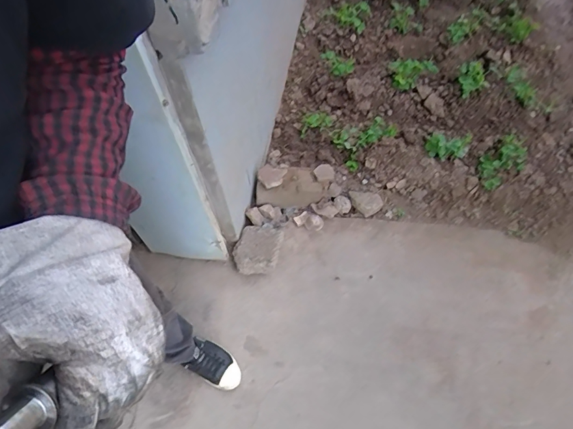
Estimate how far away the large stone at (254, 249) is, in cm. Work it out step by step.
Opposite edges: (232, 250), (279, 250)
Actual span ~ 16.7 cm
Span in pixels = 279 - 232 = 47 px
Focal length ~ 390 px
Depth = focal length * actual span / span in pixels = 390 * 16.7 / 47 = 138.6 cm
